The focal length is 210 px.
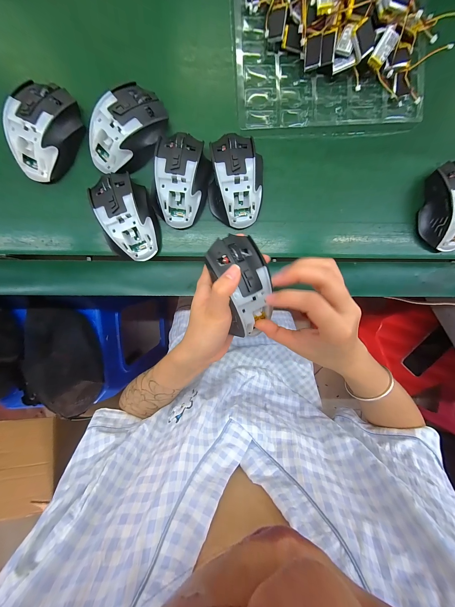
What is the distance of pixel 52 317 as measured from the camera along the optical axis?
458mm

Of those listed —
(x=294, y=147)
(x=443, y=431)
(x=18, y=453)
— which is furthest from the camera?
(x=443, y=431)

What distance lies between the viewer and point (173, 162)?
250 mm

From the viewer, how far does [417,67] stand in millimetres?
274

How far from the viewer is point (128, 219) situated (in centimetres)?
26.4

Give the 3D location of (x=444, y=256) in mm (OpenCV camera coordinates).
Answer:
(328, -71, 311)

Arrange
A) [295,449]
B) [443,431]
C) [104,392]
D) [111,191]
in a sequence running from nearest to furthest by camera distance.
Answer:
1. [295,449]
2. [111,191]
3. [104,392]
4. [443,431]

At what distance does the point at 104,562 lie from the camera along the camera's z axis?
0.157 m

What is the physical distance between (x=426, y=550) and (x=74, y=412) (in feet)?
2.054

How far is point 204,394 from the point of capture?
0.956 feet

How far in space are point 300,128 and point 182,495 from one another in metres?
0.459

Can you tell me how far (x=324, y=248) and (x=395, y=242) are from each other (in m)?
0.108

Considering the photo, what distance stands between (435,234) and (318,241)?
0.530ft

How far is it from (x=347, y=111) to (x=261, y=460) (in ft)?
1.520

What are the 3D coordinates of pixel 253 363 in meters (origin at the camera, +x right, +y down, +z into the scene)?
(0.052, 0.120, 0.415)

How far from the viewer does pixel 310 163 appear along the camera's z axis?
0.293m

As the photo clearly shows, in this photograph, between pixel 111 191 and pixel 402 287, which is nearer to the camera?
pixel 111 191

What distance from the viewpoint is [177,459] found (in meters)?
0.204

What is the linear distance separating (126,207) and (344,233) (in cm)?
30.3

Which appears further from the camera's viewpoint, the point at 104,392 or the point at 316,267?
the point at 104,392

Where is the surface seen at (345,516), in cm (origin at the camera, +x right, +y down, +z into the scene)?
(10.3, 18.6, 18.0)

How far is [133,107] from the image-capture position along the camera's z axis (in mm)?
251

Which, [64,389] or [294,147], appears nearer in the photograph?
[294,147]
